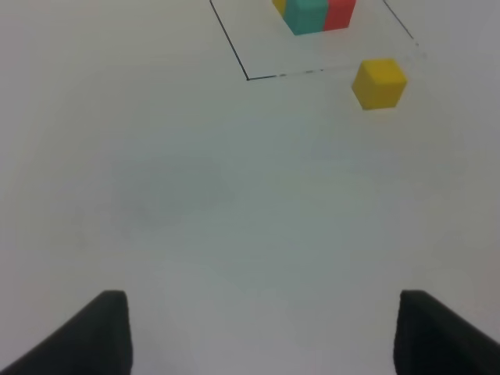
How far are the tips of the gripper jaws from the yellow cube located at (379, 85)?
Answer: Around 0.417 m.
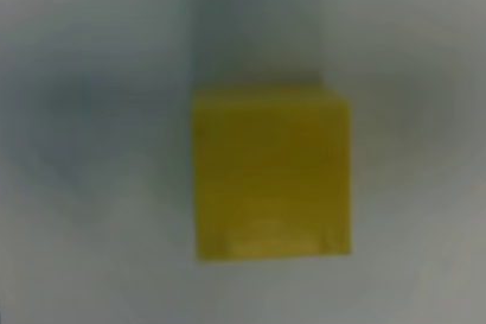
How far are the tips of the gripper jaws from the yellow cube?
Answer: Around 0.059 m.
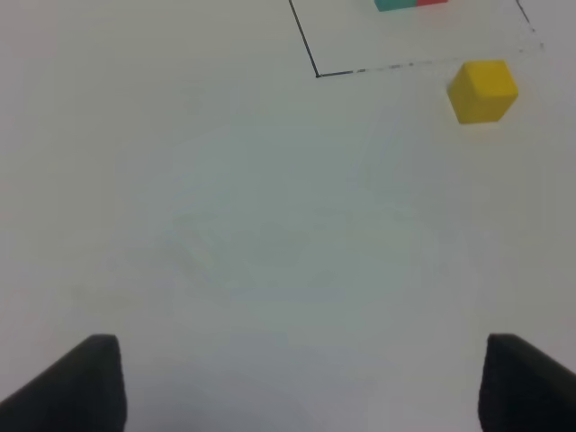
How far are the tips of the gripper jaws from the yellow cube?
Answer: Around 0.390 m.
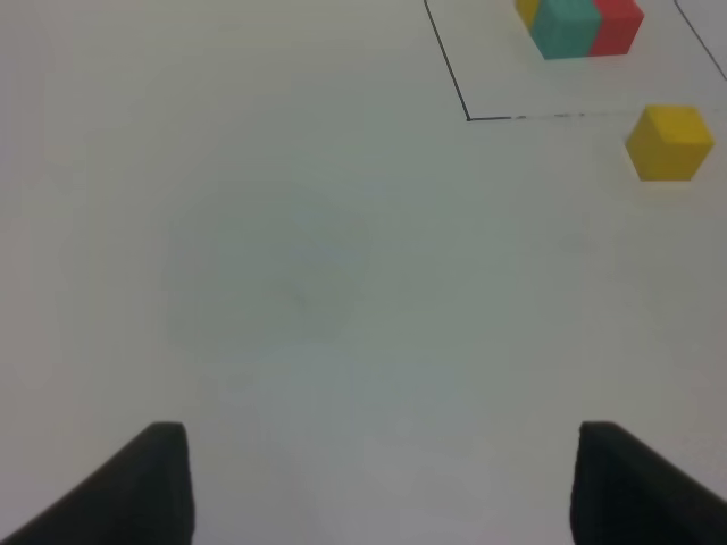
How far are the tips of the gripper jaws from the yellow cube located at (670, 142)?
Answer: Around 0.425 m.
